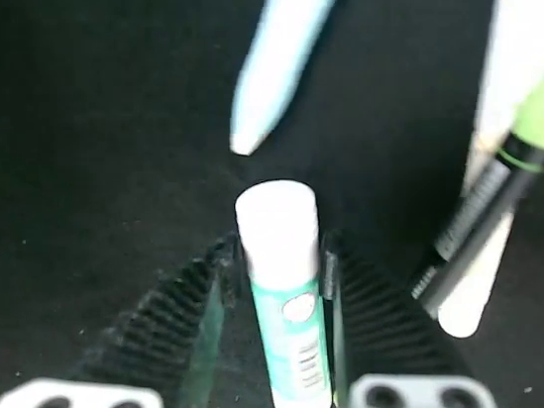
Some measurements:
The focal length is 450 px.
How much distance lies between point [85, 208] and point [452, 5], point to point? [cm]
11.3
What's nearer the camera in this picture, point [85, 208] or point [91, 319]?
point [85, 208]
Of point [77, 244] and point [379, 151], which sits deeper in the scene?
point [77, 244]
How far from the camera would you say point [323, 131] is? [cm]
11.7
Can you tell how far point [516, 186] is from the camera? [cm]
9.4
Estimate how far from the lens point [452, 5] is. [cm]
10.0
